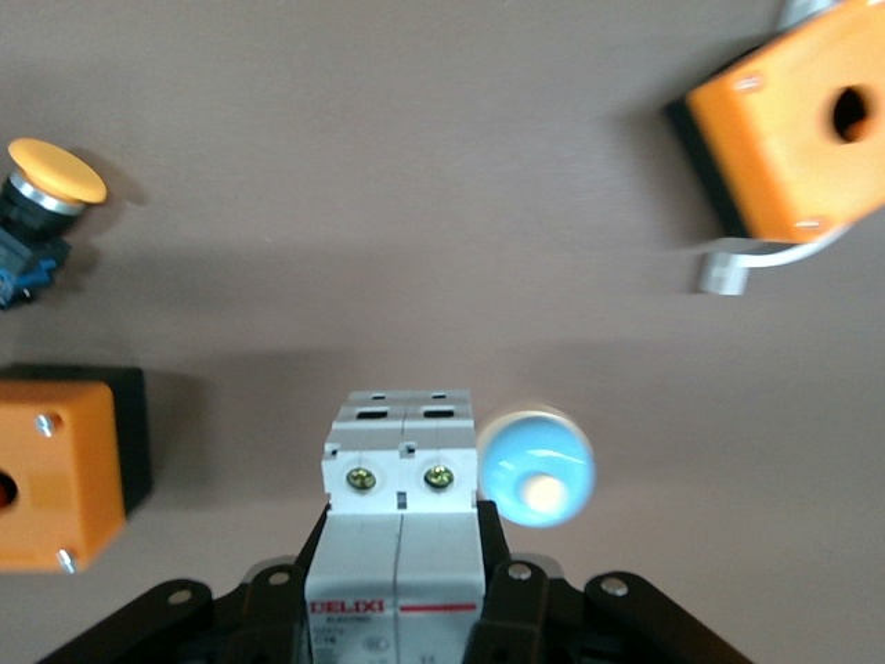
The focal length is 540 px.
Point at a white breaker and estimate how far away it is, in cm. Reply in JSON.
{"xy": [394, 591], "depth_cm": 10.8}
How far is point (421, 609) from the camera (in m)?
0.11
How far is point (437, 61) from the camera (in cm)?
25.7
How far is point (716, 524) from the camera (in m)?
0.32
